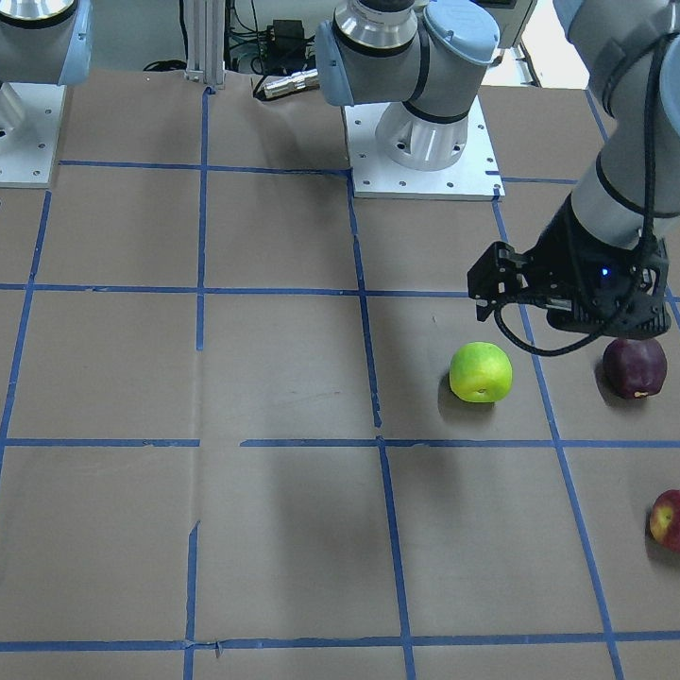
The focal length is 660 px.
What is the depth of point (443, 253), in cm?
102.9
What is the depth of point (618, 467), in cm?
86.2
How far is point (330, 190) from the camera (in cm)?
108.4
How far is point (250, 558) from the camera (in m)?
0.78
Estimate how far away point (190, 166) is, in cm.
108.7
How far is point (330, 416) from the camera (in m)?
0.88
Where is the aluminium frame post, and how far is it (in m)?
(205, 17), 1.090 m
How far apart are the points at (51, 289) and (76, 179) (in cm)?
21.3
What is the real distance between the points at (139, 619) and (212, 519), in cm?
13.8
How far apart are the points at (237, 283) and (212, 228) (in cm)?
11.1
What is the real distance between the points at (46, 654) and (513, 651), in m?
0.52
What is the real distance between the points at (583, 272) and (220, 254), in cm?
56.2
